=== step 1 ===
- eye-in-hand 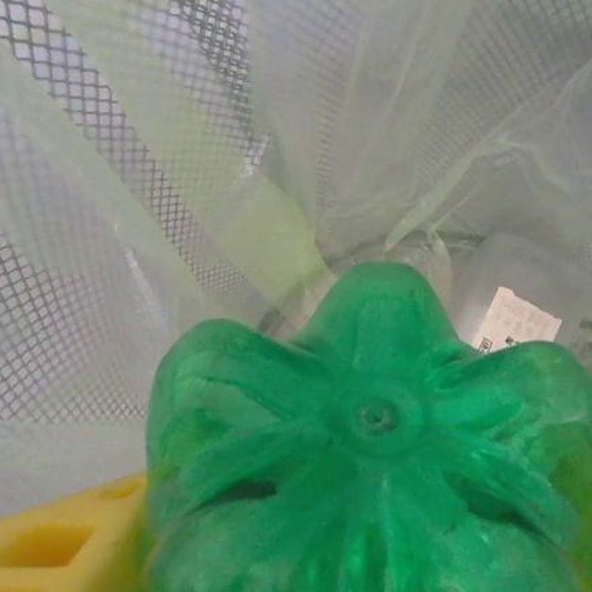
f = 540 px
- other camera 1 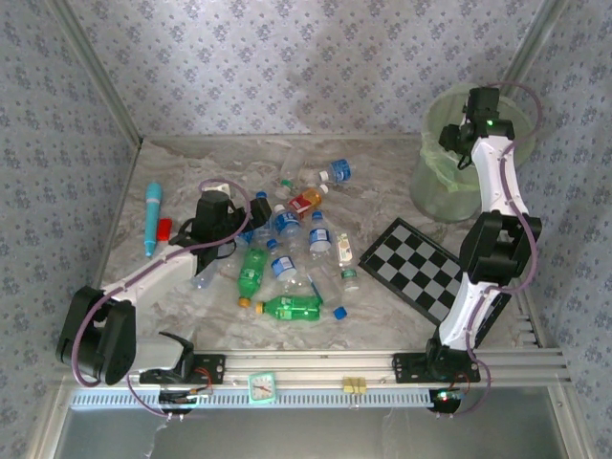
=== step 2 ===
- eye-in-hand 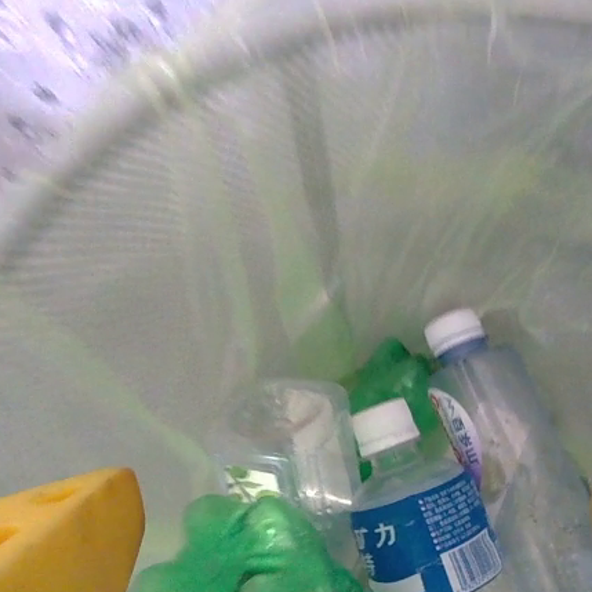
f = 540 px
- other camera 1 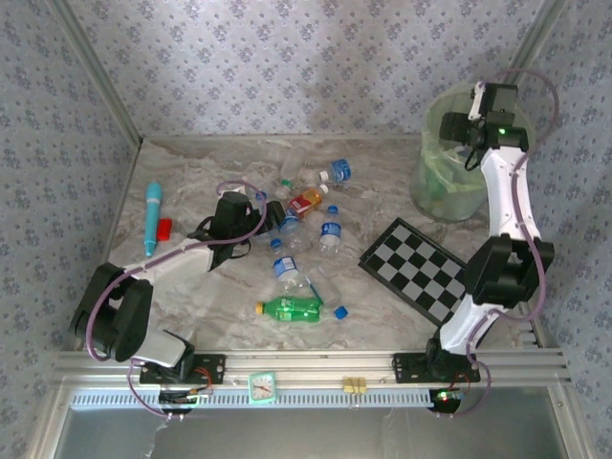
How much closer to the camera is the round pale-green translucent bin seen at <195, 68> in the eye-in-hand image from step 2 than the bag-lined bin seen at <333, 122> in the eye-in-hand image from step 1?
32 mm
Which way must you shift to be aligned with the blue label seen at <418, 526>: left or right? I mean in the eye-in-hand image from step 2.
right
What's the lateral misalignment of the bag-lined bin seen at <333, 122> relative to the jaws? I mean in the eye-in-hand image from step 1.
left: 10 mm
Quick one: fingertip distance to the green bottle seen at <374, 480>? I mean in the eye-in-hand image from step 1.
31 mm
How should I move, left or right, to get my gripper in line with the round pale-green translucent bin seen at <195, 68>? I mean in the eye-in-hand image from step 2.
left
